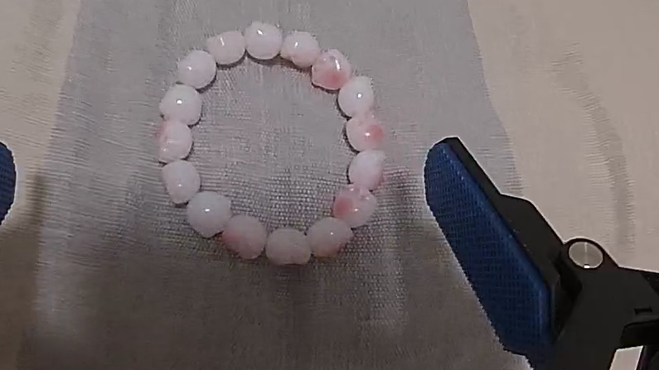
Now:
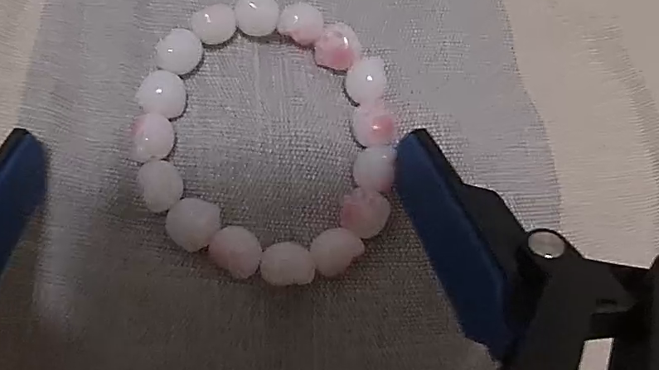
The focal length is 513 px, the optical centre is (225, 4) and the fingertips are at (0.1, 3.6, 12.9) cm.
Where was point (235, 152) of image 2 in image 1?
[244, 153]
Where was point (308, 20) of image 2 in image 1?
[306, 46]
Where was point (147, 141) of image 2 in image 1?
[170, 144]
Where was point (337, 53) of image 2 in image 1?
[330, 75]
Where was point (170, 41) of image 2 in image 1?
[189, 61]
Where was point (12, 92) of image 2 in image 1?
[48, 101]
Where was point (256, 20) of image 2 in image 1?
[262, 45]
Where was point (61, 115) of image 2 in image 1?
[92, 122]
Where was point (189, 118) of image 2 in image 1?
[204, 125]
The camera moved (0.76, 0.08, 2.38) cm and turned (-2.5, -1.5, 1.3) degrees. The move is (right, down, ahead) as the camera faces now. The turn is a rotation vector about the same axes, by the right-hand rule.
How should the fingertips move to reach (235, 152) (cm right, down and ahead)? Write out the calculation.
In image 1: (244, 153)
Lens distortion: small
With the camera's turn undone = (244, 153) rotated by (2.5, 1.5, -1.3) degrees = (260, 129)
Disparity in x = 260 − 235 = 25 px
Pixels from centre = 260 − 225 = 35 px
Depth = (focal length × move right − pixels from centre × move ahead) / disparity = (513 × 0.76 − 35 × 2.38) / 25 = (389.88 − 83.3) / 25 = 306.58 / 25 = 12.3 cm
Right of the camera ≈ 0.2 cm
Down from the camera ≈ 3.7 cm
From the fingertips = (right, down, depth) − fingertips = (0.2, 3.7, 12.3) − (0.1, 3.6, 12.9) = (0.1, 0.1, -0.6) cm
Would closing now pinch that exact spot? yes
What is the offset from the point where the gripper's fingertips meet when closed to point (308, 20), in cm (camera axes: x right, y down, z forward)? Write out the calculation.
In image 1: (306, 46)
Lens distortion: small
With the camera's turn undone = (306, 46) rotated by (2.5, 1.5, -1.3) degrees = (320, 22)
Disparity in x = 320 − 308 = 12 px
Pixels from centre = 320 − 225 = 95 px
Depth = (focal length × move right − pixels from centre × move ahead) / disparity = (513 × 0.76 − 95 × 2.38) / 12 = (389.88 − 226.1) / 12 = 163.78 / 12 = 13.6 cm
Right of the camera = (x − centre x) × depth / focal length = (308 − 225) × 13.6 / 513 = 2.2 cm
Down from the camera = (y − centre y) × depth / focal length = (20 − 4) × 13.6 / 513 = 0.4 cm
From the fingertips = (right, down, depth) − fingertips = (2.2, 0.4, 13.6) − (0.1, 3.6, 12.9) = (2.1, -3.2, 0.7) cm
Would closing now pinch that exact spot? no
